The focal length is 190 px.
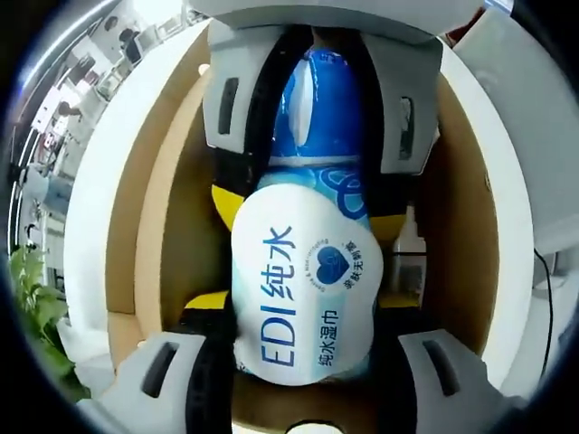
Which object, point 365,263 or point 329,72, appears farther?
point 329,72

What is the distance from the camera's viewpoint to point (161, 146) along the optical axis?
0.629 feet

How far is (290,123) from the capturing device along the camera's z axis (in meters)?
0.11

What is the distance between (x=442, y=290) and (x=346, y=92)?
0.15 meters

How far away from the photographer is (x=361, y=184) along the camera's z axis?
101mm

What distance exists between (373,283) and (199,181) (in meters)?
0.11

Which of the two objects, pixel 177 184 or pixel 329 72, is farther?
pixel 329 72

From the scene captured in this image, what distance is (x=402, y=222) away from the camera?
8.8 cm

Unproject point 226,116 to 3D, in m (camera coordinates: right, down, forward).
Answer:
(-0.032, -0.042, 0.075)

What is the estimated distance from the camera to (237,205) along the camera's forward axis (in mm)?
100

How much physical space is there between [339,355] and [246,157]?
106mm

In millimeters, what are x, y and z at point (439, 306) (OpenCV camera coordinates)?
(88, 61, 84)

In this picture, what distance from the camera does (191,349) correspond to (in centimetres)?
4.6

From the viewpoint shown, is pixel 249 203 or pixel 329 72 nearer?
pixel 249 203

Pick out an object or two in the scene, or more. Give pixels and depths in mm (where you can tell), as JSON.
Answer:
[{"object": "small white carton", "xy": [409, 261], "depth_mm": 108}, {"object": "round white table", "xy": [91, 181]}, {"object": "open brown cardboard box", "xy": [172, 208], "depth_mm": 79}]

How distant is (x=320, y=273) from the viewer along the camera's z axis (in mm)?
84

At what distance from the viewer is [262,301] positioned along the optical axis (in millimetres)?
86

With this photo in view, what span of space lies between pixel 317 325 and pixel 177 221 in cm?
8.4
